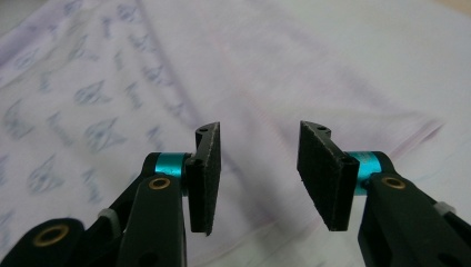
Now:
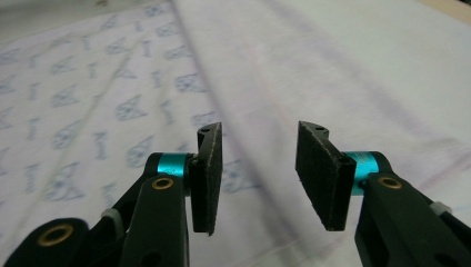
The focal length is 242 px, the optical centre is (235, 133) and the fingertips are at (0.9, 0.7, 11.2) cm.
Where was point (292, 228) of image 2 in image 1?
[269, 211]
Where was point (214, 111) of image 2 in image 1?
[183, 99]
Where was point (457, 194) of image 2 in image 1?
[420, 163]
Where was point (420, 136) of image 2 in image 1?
[386, 111]
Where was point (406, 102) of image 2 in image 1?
[371, 79]
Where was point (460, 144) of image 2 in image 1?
[422, 114]
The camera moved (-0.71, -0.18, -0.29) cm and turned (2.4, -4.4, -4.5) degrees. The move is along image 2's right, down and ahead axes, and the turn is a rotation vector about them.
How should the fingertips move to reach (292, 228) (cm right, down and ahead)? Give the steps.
In image 1: (269, 211)
Lens distortion: small
Without the rotation = (269, 211) rotated by (-2.4, 4.4, 4.5) degrees = (282, 227)
Disparity in x = 282 - 292 = -10 px
Pixels from centre = 282 - 235 = 47 px
Depth = (focal length * move right - pixels from centre * move ahead) / disparity = (242 * (-0.71) - 47 * (-0.29)) / (-10) = (-171.82 - (-13.63)) / (-10) = -158.19 / (-10) = 15.8 cm
Right of the camera = (x - centre x) * depth / focal length = (292 - 235) * 15.8 / 242 = 3.7 cm
Down from the camera = (y - centre y) * depth / focal length = (228 - 133) * 15.8 / 242 = 6.2 cm
Offset = (right, down, depth) - fingertips = (3.7, 6.2, 15.8) - (0.9, 0.7, 11.2) = (2.8, 5.5, 4.6) cm
Would closing now pinch that exact spot? no
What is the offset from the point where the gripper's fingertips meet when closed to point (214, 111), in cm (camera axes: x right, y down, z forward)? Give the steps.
In image 1: (183, 99)
Lens distortion: small
Without the rotation = (183, 99) rotated by (-2.4, 4.4, 4.5) degrees = (205, 106)
Disparity in x = 205 - 214 = -9 px, too small to triangulate
Depth ~ 20.5 cm
Right of the camera = (x - centre x) * depth / focal length = (214 - 235) * 20.5 / 242 = -1.8 cm
Down from the camera = (y - centre y) * depth / focal length = (111 - 133) * 20.5 / 242 = -1.9 cm
Offset = (right, down, depth) - fingertips = (-1.8, -1.9, 20.5) - (0.9, 0.7, 11.2) = (-2.7, -2.6, 9.3) cm
Would closing now pinch that exact spot? no
